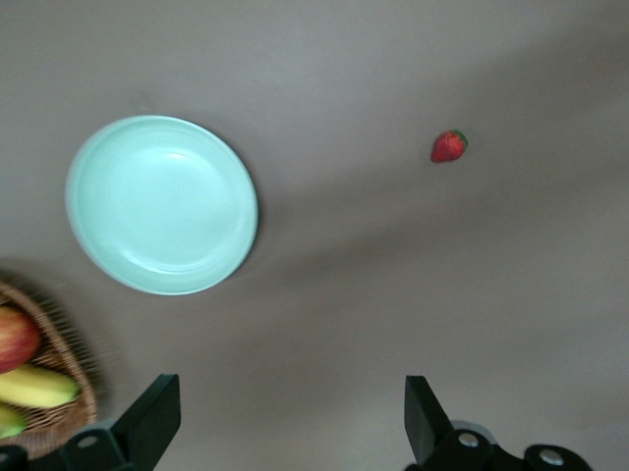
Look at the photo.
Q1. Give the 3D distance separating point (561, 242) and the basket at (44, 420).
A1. 68.7 centimetres

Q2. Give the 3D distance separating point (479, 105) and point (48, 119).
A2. 46.4 centimetres

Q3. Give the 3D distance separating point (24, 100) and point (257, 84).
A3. 24.4 centimetres

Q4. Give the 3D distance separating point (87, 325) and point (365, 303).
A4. 34.5 centimetres

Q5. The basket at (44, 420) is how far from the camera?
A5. 48.2 centimetres

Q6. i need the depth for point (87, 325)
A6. 46.9 centimetres

